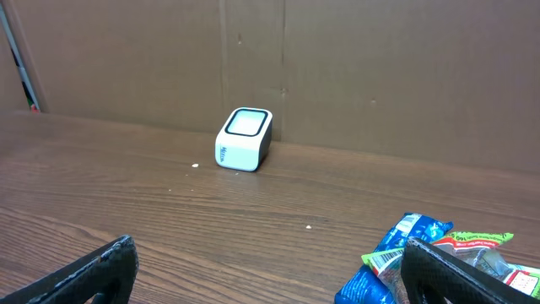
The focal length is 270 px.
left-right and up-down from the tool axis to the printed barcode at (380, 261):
right 11 centimeters, down 15 centimeters
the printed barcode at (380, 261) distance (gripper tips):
23 centimeters
